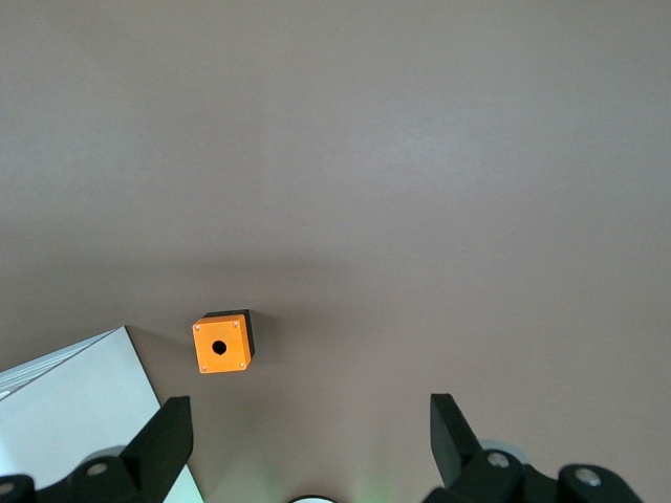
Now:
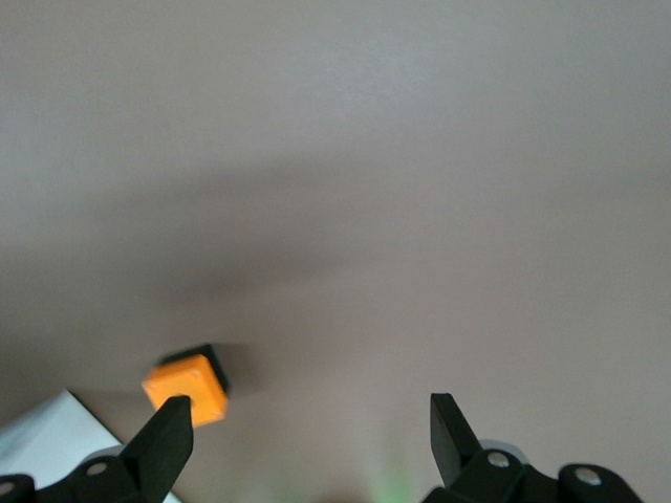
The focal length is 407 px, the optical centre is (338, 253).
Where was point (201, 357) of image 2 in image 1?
[240, 315]
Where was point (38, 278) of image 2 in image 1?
[131, 226]
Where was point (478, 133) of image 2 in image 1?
[494, 179]
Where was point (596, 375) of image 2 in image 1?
[573, 412]
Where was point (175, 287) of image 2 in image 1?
[233, 255]
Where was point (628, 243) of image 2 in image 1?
[609, 293]
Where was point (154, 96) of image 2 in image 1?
[259, 108]
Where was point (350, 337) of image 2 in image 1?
[364, 329]
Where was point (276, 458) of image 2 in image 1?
[276, 431]
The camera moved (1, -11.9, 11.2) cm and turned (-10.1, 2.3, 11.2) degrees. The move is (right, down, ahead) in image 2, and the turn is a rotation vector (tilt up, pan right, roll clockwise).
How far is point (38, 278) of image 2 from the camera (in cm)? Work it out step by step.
Same point in image 1: (131, 226)
Lens distortion: small
With the camera's turn undone = (131, 226) rotated by (10.1, -2.3, -11.2) degrees = (97, 196)
Disparity in y = 196 - 278 = -82 px
Pixels from centre = 196 - 253 = -57 px
Depth = (focal length × move down - pixels from centre × move ahead) / disparity = (407 × (-11.9) - (-57) × 11.2) / (-82) = (-4843.3 - (-638.4)) / (-82) = -4204.9 / (-82) = 51.3 cm
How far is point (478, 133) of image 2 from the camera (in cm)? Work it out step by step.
Same point in image 1: (494, 179)
Lens distortion: small
With the camera's turn undone = (494, 179) rotated by (10.1, -2.3, -11.2) degrees = (459, 74)
Disparity in y = 74 - 133 = -59 px
Pixels from centre = 74 - 253 = -179 px
Depth = (focal length × move down - pixels from centre × move ahead) / disparity = (407 × (-11.9) - (-179) × 11.2) / (-59) = (-4843.3 - (-2004.8)) / (-59) = -2838.5 / (-59) = 48.1 cm
